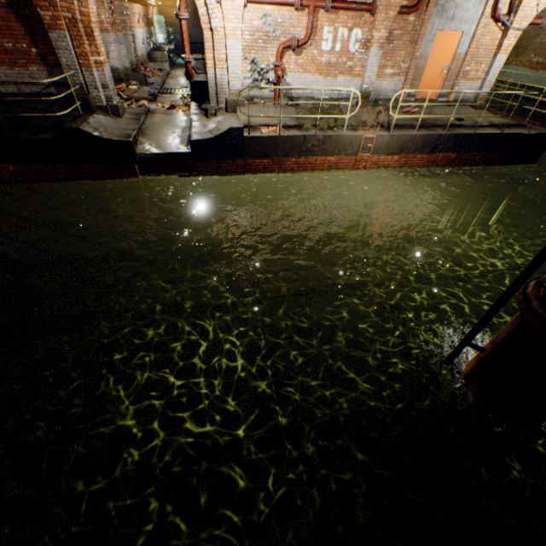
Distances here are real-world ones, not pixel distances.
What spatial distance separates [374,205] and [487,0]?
7.52 m

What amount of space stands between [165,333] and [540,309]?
30.5 feet

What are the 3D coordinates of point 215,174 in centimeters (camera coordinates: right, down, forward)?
(-196, -336, 930)

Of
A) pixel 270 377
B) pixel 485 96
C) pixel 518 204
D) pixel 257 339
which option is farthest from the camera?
pixel 518 204

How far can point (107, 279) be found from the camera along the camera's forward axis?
10.3m

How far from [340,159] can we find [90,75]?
28.1 feet

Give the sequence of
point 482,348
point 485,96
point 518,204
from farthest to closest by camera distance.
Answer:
1. point 518,204
2. point 485,96
3. point 482,348

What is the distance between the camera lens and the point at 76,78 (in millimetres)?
8516

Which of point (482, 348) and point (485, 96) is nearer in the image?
point (482, 348)

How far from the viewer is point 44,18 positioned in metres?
7.54

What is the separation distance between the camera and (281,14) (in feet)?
28.4

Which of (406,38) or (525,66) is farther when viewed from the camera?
(525,66)

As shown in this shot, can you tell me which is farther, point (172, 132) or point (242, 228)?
point (242, 228)

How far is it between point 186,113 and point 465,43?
10975 mm

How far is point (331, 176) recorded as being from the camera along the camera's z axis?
404 inches

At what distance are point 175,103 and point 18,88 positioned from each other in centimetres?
533

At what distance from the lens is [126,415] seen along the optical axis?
7.34 m

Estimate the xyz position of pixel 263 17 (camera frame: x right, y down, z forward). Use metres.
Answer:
(-0.31, -8.06, 8.61)

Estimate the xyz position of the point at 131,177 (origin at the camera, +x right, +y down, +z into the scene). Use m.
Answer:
(-4.56, -3.10, 8.82)

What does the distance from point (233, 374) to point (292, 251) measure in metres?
5.68

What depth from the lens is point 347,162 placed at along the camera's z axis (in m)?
10.0

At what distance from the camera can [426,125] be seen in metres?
10.5

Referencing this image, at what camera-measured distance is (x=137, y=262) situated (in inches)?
421
